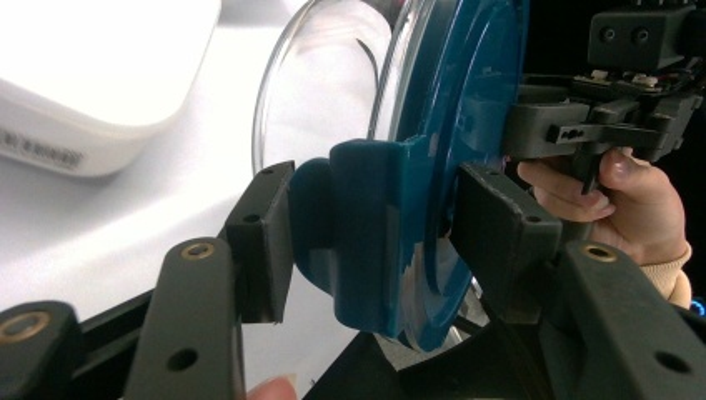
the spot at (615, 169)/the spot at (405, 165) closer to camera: The spot at (405, 165).
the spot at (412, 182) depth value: 0.09 m.
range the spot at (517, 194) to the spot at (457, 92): 0.03 m.
